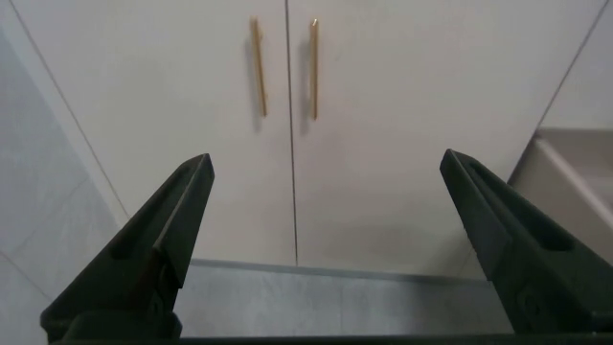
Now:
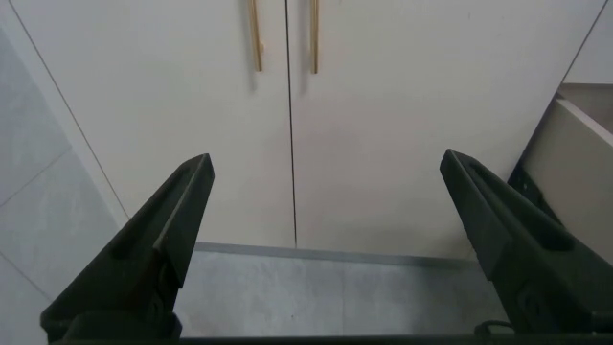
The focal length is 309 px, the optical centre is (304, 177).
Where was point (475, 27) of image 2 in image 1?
[460, 79]
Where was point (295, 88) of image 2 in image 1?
[296, 128]
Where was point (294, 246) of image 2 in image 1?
[295, 264]
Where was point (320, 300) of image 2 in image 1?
[319, 314]
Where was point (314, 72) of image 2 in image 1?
[314, 117]
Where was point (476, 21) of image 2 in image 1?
[460, 74]
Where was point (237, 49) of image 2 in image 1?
[243, 95]
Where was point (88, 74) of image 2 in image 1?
[105, 113]
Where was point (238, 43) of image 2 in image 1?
[245, 90]
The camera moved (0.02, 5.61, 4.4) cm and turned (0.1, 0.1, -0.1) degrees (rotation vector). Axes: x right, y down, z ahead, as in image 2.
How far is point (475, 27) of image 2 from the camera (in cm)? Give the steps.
Same point in image 1: (460, 79)
Lens distortion: small
Corrected for the turn = (460, 79) rotated by (-0.1, -0.1, 0.1) degrees = (459, 80)
Disparity in y = 80 − 27 = 53 px
Pixels from centre = 80 − 177 = -97 px
Depth = (focal length × move down − pixels from centre × move ahead) ÷ disparity = (309 × 5.61 − (-97) × 4.4) ÷ 53 = (1733.49 − (-426.8)) ÷ 53 = 2160.29 ÷ 53 = 40.8 cm
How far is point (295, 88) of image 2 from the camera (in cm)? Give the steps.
Same point in image 1: (296, 128)
Lens distortion: small
Corrected for the turn = (296, 128) rotated by (-0.1, -0.1, 0.1) degrees = (296, 129)
Disparity in y = 129 − 88 = 41 px
Pixels from centre = 129 − 177 = -48 px
Depth = (focal length × move down − pixels from centre × move ahead) ÷ disparity = (309 × 5.61 − (-48) × 4.4) ÷ 41 = (1733.49 − (-211.2)) ÷ 41 = 1944.69 ÷ 41 = 47.4 cm
